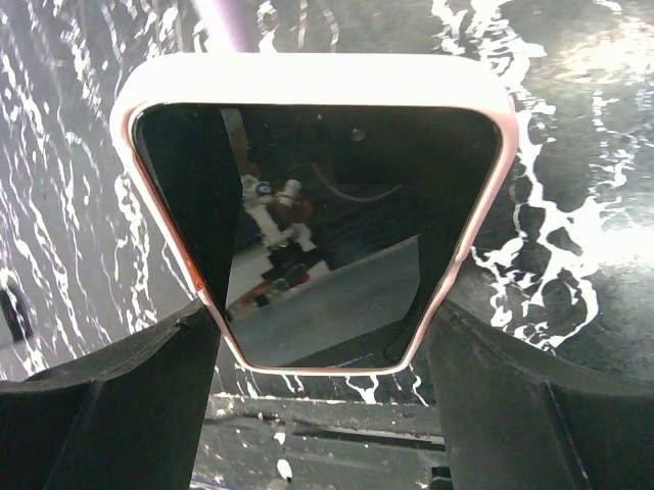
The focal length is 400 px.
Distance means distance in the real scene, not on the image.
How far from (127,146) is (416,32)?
0.174 metres

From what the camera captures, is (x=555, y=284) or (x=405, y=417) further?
(x=405, y=417)

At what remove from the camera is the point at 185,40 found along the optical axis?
27.4 cm

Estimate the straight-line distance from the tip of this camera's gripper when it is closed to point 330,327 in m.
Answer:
0.010

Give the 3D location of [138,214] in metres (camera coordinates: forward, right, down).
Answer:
(0.341, -0.162, -0.029)

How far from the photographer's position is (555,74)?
0.576ft

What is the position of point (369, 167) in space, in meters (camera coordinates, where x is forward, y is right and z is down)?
(0.088, 0.009, -0.018)

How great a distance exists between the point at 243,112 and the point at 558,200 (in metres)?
0.166

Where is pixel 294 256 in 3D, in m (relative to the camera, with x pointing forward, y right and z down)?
(0.117, -0.010, 0.002)

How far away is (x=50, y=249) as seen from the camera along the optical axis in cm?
42.9

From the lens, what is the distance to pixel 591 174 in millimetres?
177

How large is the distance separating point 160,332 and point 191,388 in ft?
0.070

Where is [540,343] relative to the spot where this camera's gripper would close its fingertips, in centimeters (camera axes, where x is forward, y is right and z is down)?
(5.5, 11.0, 2.9)

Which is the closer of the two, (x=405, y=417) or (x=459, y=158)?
(x=459, y=158)

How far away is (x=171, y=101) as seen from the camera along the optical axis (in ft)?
0.235

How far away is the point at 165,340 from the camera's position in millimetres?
96

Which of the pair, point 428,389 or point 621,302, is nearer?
point 621,302

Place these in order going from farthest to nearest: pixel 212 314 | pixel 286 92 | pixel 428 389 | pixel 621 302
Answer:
pixel 428 389, pixel 621 302, pixel 212 314, pixel 286 92

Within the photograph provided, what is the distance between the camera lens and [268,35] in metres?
0.242

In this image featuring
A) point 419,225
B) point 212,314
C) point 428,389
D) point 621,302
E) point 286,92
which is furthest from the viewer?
point 428,389

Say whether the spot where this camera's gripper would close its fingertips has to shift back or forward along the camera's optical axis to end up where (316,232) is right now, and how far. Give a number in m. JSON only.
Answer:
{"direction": "back", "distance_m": 0.040}

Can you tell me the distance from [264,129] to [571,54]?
0.528 ft

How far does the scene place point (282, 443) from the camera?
1.058 feet

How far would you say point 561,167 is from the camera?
18.2 centimetres

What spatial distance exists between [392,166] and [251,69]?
0.035m

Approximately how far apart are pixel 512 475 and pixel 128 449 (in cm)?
7.6

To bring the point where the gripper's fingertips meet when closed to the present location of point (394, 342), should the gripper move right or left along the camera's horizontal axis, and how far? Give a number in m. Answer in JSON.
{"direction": "right", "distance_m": 0.027}
